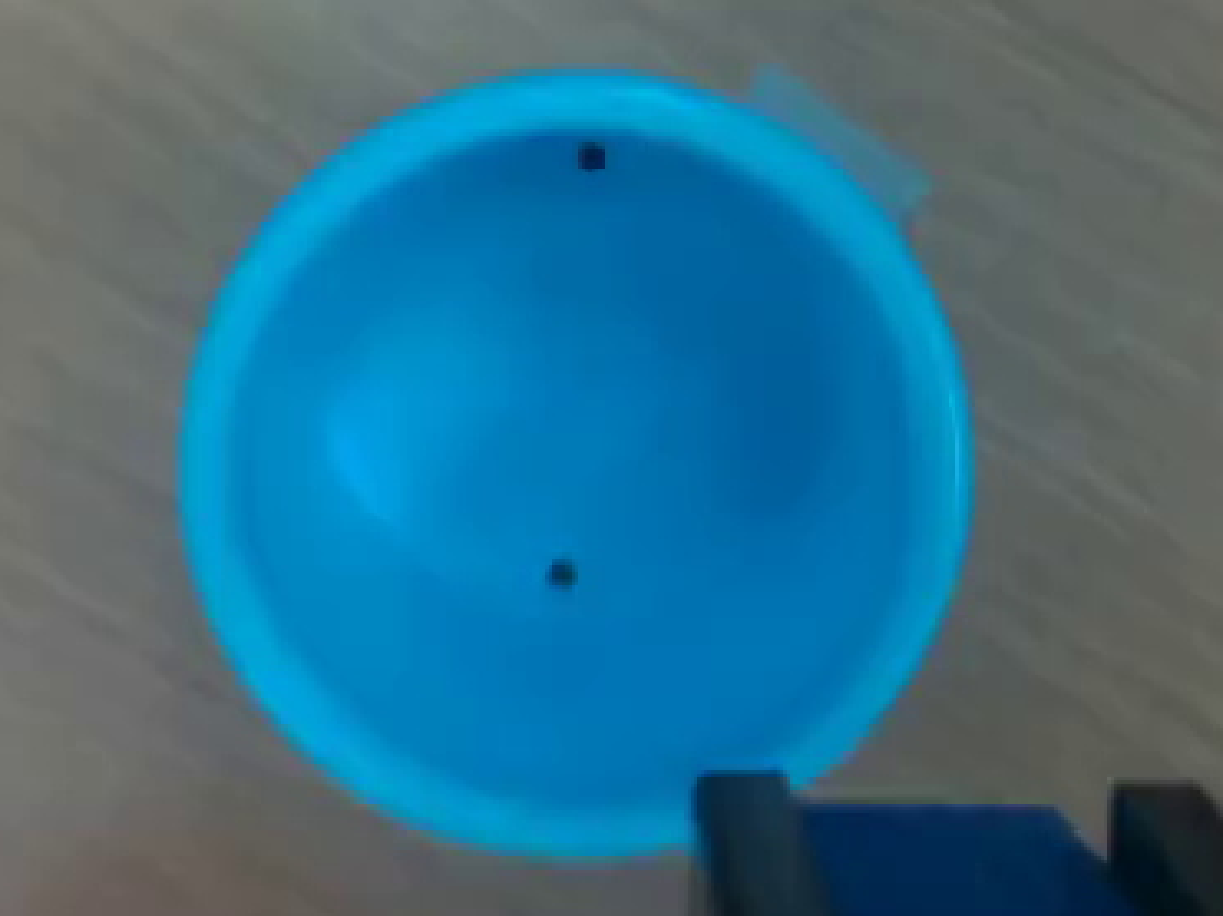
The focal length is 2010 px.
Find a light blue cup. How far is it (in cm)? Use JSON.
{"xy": [576, 458], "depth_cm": 32.2}
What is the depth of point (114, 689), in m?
0.334
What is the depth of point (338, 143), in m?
0.323
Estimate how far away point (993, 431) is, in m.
0.326
